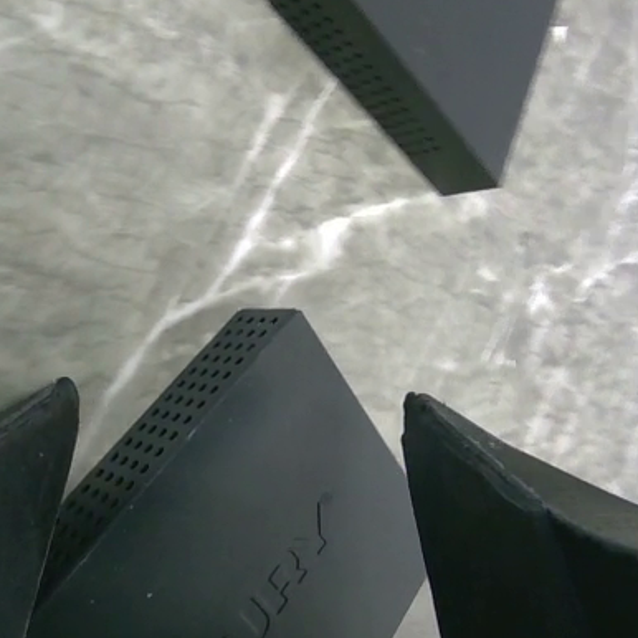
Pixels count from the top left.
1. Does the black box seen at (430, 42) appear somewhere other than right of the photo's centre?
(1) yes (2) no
2
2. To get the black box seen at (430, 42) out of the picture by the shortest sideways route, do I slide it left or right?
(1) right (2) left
1
